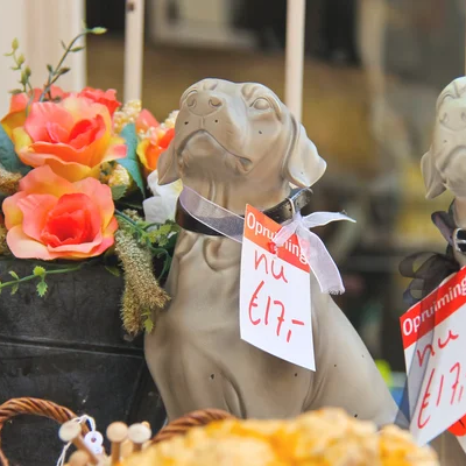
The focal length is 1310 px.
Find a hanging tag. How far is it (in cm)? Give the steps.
Location: (443, 355)
Opposite edges: (431, 439), (452, 276)
Size in pixels = √((452 − 431)² + (439 − 276)²) = 164 px
True size ≈ 13.5 cm
Distance from the camera = focal length × true size ÷ size in pixels = 1310 × 13.5 ÷ 164 = 107.8 cm
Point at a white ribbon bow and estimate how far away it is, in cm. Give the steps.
Location: (284, 233)
Opposite edges: (179, 198), (338, 270)
Size in pixels = √((338 − 179)² + (270 − 198)²) = 175 px
True size ≈ 15.3 cm
Distance from the camera = focal length × true size ÷ size in pixels = 1310 × 15.3 ÷ 175 = 114.5 cm
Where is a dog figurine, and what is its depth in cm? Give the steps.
Location: (207, 270)
Opposite edges: (214, 79), (270, 417)
Size in pixels = √((270 − 214)² + (417 − 79)²) = 343 px
True size ≈ 29.5 cm
Distance from the camera = focal length × true size ÷ size in pixels = 1310 × 29.5 ÷ 343 = 112.7 cm
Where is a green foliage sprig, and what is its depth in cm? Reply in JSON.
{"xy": [19, 280], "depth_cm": 116.4}
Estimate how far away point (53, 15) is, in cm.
151.5
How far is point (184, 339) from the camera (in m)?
1.121
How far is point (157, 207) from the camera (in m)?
1.242
